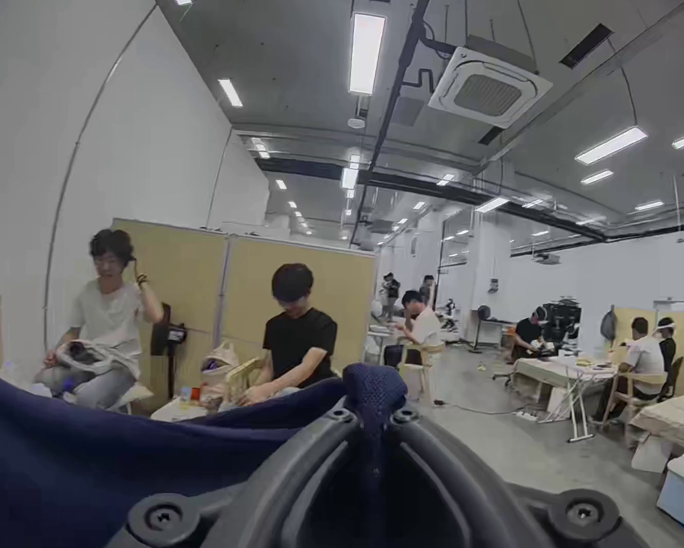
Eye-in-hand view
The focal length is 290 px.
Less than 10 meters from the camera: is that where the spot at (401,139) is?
yes

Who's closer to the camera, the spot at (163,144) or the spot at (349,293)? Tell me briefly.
The spot at (349,293), it seems.

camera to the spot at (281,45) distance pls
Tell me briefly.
Depth: 4.25 meters.

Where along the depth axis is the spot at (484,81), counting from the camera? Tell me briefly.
About 2.23 meters from the camera.

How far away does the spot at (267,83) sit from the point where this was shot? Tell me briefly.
Close to 5.48 meters.

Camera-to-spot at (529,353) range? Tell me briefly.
Somewhere near 3.56 meters.

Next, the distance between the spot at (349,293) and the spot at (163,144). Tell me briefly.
Just about 2.22 meters.

